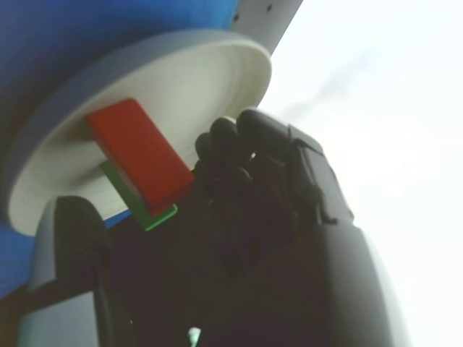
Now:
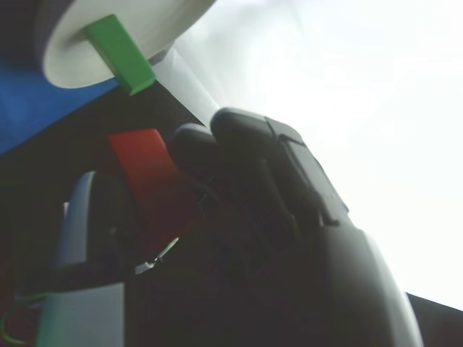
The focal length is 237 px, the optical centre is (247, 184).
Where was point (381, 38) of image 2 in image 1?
out of view
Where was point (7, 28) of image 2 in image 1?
out of view
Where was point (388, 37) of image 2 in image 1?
out of view
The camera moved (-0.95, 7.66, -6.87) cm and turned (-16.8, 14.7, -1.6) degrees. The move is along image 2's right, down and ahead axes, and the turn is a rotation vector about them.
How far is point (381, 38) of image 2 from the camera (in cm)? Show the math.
In image 1: out of view, so can't triangulate
Depth ≈ 29.0 cm
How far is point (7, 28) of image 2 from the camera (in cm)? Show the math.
In image 1: out of view, so can't triangulate
Depth ≈ 14.2 cm
